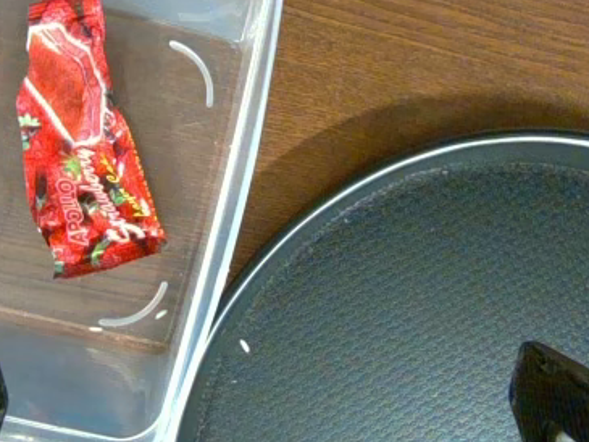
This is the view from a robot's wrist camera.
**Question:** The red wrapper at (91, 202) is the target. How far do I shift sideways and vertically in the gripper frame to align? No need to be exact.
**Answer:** left: 8 cm, down: 4 cm

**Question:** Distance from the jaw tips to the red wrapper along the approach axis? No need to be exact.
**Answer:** 15 cm

